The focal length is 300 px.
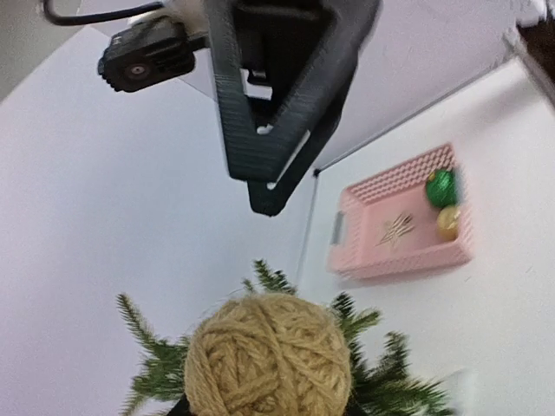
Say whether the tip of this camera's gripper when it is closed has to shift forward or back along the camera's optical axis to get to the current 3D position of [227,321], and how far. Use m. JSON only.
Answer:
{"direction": "back", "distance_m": 0.033}

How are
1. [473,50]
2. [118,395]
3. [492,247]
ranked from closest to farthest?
[492,247] < [118,395] < [473,50]

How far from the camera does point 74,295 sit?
19.07 inches

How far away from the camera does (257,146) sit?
3.25 inches

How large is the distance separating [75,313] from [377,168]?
788 millimetres

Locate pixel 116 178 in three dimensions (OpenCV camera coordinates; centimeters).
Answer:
(-35.3, -5.7, 61.9)

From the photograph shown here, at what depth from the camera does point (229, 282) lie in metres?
0.682

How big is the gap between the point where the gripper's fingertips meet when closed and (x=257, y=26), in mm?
137

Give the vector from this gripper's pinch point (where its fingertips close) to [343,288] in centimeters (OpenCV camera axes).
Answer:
(17.1, 14.3, 55.3)

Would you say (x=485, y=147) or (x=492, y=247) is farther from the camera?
(x=485, y=147)

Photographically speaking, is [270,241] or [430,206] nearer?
[430,206]

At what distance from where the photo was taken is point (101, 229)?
562 millimetres

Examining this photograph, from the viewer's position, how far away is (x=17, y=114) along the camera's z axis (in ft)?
1.714

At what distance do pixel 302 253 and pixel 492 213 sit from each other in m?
0.529

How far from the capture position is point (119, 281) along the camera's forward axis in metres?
0.546

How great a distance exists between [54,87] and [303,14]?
2.636 feet

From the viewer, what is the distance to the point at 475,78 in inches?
21.04

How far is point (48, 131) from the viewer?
0.559m

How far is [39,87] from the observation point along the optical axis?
0.571 m

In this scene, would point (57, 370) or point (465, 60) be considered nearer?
point (57, 370)

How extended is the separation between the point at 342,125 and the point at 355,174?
160 mm

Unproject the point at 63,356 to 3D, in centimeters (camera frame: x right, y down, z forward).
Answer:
(-40.2, 30.0, 42.5)

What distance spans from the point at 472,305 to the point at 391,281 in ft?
0.617

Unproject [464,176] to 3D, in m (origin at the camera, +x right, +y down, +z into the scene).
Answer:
(0.373, -0.051, 0.480)

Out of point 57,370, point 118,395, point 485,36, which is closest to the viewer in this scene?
point 57,370

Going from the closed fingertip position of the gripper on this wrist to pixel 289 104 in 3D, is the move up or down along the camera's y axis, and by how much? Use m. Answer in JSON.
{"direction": "up", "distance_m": 0.081}

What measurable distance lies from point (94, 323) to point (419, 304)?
2.033 ft
